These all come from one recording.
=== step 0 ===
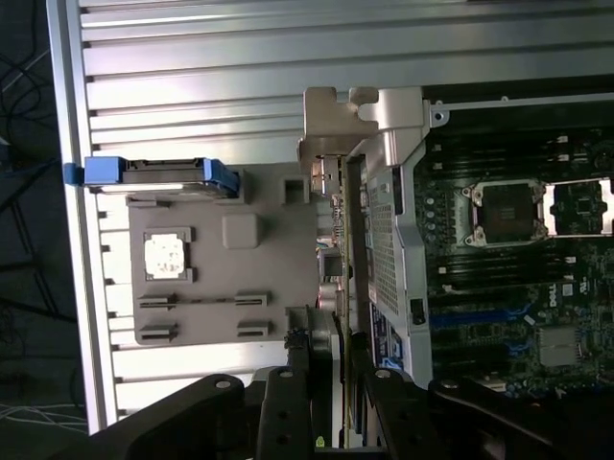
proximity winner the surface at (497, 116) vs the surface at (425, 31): surface at (497, 116)
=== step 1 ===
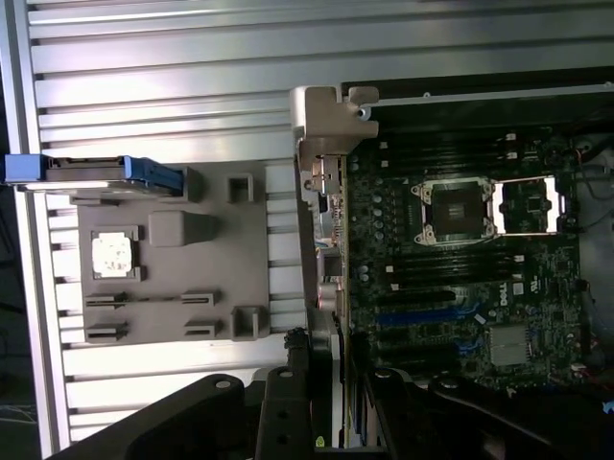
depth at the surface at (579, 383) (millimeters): 443
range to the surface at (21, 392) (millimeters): 1291
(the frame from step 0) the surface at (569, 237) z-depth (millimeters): 436
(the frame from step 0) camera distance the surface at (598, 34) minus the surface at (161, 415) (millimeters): 359
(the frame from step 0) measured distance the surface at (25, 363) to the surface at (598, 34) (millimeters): 1698
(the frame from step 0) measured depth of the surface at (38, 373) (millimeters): 1285
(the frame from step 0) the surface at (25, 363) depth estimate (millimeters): 1283
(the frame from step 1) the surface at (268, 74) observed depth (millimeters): 439
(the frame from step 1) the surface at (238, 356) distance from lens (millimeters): 454
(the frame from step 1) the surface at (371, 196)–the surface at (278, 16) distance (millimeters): 237
